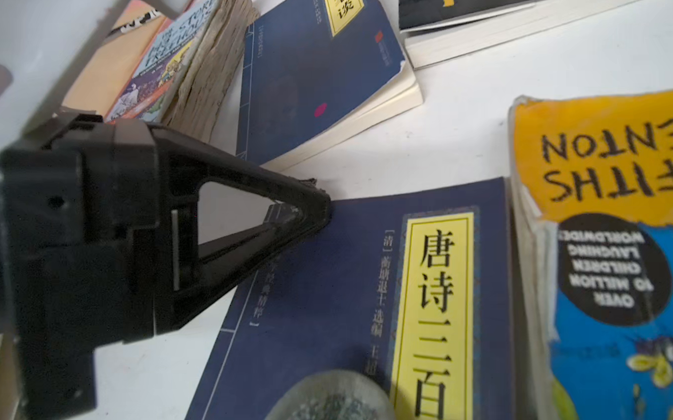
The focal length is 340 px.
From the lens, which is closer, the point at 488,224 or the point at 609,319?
the point at 609,319

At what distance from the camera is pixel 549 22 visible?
0.153 m

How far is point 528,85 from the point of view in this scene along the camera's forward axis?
148 millimetres

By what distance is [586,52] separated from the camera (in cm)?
14.1

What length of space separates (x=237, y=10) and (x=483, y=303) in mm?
303

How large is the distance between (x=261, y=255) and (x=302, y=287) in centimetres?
2.5

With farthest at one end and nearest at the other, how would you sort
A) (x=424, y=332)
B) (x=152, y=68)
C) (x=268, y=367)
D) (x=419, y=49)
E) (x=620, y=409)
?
1. (x=152, y=68)
2. (x=419, y=49)
3. (x=268, y=367)
4. (x=424, y=332)
5. (x=620, y=409)

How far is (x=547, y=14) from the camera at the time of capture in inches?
5.95

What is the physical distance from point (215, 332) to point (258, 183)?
0.083 metres

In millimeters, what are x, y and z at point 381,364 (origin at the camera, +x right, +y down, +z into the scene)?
(16, 49, 116)

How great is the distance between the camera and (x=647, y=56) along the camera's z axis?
12.5 cm

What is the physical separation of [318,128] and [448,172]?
3.11 inches

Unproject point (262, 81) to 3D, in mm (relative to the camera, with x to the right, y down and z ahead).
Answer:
(-54, -90, 255)

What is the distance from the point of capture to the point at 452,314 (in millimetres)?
109

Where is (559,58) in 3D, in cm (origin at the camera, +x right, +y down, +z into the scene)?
(10.7, -6.7, 14.6)

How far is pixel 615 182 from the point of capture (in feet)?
0.310

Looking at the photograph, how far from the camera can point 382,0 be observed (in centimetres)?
24.1

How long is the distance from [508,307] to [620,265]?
0.032 metres

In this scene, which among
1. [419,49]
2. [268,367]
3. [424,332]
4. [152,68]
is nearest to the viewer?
[424,332]

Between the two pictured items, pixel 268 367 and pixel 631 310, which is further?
pixel 268 367

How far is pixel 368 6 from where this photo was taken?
21.1 centimetres

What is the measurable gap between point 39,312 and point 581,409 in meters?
0.135

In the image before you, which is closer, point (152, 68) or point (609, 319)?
point (609, 319)
